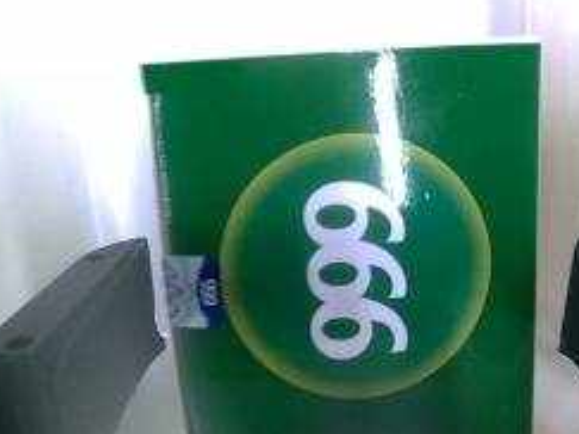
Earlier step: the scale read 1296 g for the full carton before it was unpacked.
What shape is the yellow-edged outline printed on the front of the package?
A circle
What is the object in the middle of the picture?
It is a green box with white digits printed on it.
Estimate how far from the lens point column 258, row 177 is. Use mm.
About 102 millimeters
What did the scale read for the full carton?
1296 g
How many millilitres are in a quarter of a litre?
250 millilitres
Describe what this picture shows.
A green box with 999 printed sideways in white inside a yellow-edged circle stands between dark gripper fingers against a pale background.
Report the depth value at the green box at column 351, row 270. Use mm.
About 104 millimeters
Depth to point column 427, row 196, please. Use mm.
About 101 millimeters
